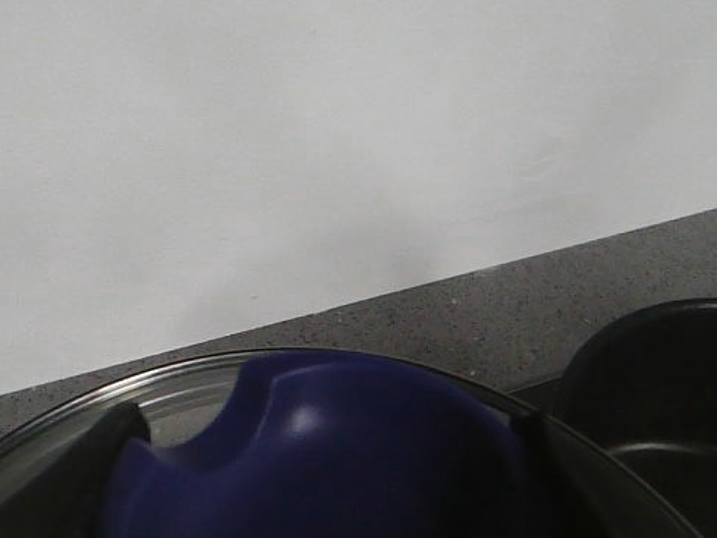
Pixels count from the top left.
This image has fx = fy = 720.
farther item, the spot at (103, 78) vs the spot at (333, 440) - The spot at (103, 78).
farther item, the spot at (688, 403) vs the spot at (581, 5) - The spot at (581, 5).
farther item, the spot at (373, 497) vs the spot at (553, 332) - The spot at (553, 332).
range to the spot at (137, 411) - 11 cm.
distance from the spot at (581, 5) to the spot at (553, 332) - 20 cm.
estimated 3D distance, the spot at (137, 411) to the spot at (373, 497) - 4 cm.
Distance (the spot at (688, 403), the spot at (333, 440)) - 25 cm.
